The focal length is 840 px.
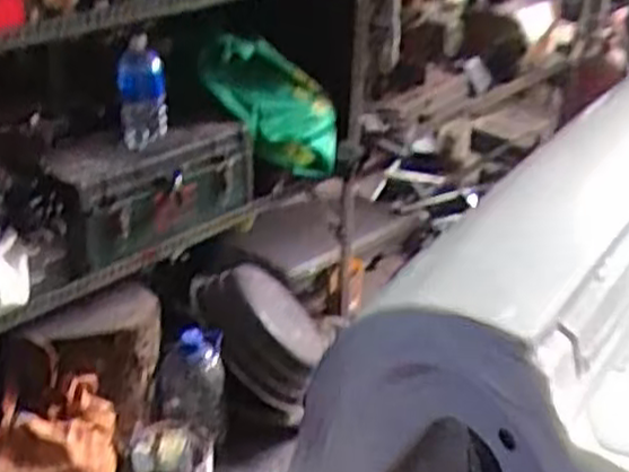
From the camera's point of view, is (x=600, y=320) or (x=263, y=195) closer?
(x=600, y=320)

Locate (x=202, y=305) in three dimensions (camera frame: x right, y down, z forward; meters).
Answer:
(-0.258, 0.160, 1.939)

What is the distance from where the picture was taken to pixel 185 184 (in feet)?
5.369

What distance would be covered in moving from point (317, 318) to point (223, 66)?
834 millimetres

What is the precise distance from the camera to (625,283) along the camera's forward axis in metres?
0.311

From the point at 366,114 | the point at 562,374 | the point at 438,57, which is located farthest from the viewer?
the point at 438,57

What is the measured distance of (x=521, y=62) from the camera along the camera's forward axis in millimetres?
2634

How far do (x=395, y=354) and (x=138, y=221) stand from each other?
132.8cm

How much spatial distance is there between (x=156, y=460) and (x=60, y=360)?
26.3 centimetres

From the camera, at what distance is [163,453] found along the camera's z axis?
1.635m

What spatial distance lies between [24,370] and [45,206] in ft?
1.037

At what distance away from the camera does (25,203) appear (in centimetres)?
148.2

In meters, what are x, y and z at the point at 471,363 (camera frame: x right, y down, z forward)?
(0.053, 0.043, 0.289)

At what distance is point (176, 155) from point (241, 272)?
41.2 centimetres

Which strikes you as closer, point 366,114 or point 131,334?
point 131,334

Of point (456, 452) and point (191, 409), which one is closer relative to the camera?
point (456, 452)

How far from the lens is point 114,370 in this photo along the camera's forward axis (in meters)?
1.645

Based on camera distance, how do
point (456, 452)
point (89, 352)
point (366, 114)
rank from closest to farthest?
1. point (456, 452)
2. point (89, 352)
3. point (366, 114)

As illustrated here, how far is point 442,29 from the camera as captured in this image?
2221mm

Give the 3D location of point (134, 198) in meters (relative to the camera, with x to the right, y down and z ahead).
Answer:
(-0.344, -0.072, 1.609)

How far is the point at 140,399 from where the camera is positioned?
173.5cm

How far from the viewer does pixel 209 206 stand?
168.4cm

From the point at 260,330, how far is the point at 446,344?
161.9 centimetres
